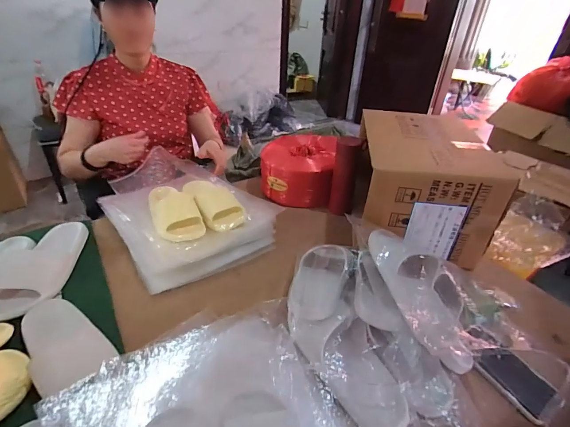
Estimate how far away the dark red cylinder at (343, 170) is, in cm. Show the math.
Endpoints: (350, 136), (339, 215)
Physical size ≈ 21.9 cm
Size in the image = √((350 − 339)² + (215 − 136)²) = 80 px
Focal length ≈ 330 px
Depth = focal length × physical size / size in the image = 330 × 21.9 / 80 = 90.3 cm
